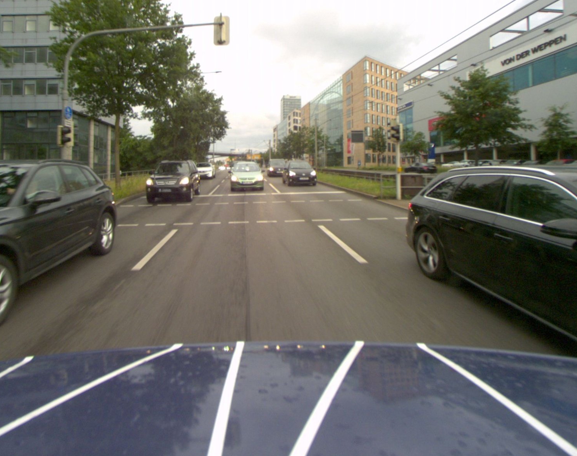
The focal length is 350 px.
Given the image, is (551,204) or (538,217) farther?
(538,217)

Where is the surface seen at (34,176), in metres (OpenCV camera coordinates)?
(-3.32, -0.64, 4.15)

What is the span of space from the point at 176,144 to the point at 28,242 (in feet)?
99.3

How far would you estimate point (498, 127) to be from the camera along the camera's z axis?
37273mm

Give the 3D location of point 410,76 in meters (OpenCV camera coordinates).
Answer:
(24.05, -30.57, 70.51)

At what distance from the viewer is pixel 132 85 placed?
1505 cm

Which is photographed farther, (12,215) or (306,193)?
(306,193)

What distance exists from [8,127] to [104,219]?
134 feet

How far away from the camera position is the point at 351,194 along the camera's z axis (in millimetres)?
16066

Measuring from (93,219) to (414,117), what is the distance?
73.4 m

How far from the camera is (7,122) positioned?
33.8 m

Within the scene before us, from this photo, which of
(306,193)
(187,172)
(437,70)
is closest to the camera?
(187,172)

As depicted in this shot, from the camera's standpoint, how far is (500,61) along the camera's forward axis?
158 ft

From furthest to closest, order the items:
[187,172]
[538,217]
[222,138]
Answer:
[222,138], [187,172], [538,217]

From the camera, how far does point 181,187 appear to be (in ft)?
42.0

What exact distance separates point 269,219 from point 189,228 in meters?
2.39

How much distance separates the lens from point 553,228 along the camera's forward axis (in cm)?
424

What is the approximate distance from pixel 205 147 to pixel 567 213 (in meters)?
46.2

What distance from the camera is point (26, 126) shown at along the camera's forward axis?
120ft

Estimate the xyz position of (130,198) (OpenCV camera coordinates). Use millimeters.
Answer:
(-6971, -1254, 14610)

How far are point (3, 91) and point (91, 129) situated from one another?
9.42 meters

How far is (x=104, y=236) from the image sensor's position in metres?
5.76

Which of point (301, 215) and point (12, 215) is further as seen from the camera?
point (301, 215)
